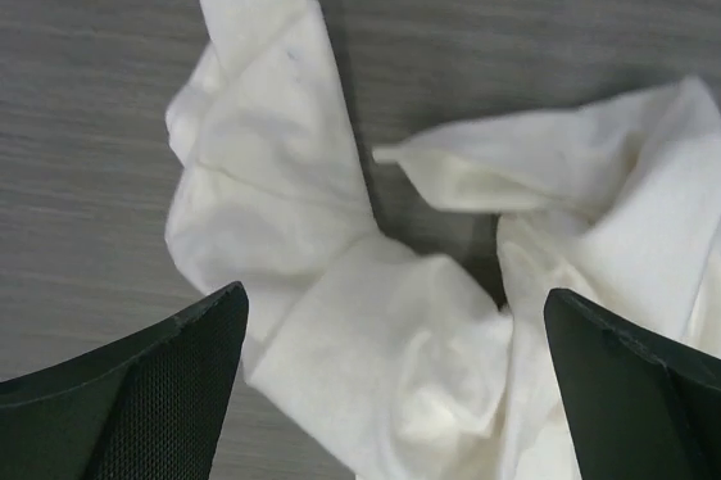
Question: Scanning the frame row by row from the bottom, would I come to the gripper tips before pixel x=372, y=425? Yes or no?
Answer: No.

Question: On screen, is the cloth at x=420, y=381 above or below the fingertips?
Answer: Below.

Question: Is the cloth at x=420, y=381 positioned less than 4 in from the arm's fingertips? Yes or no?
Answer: Yes.

